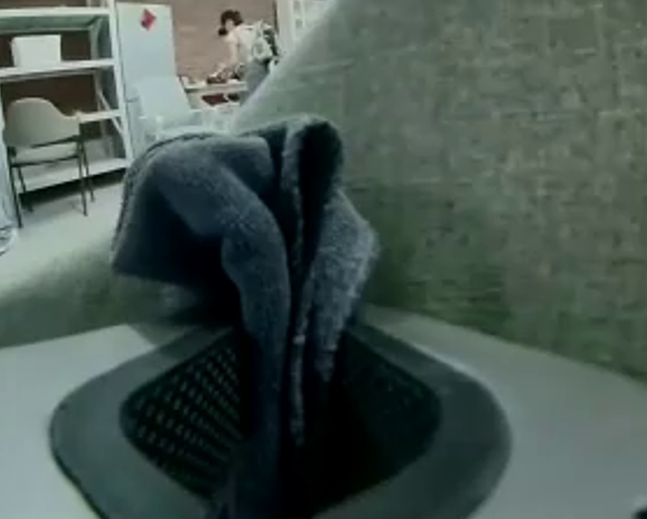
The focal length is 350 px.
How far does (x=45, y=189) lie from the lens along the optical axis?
2497 millimetres

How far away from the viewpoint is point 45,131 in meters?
1.61

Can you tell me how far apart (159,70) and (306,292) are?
3344 millimetres

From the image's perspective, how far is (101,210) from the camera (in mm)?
2115

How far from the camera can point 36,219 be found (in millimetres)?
1944

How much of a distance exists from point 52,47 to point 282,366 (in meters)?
3.01

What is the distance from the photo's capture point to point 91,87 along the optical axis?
2.66 m

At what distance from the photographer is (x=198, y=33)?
341.1 centimetres

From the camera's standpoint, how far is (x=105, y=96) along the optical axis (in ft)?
8.69

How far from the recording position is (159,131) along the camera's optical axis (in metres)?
2.33

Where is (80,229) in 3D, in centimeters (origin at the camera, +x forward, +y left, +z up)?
(185.7, 143.7, 9.1)

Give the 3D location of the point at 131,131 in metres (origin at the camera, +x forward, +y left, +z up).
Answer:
(2.608, 1.655, 1.006)

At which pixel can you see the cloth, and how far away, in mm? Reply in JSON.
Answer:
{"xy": [254, 243], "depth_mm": 95}
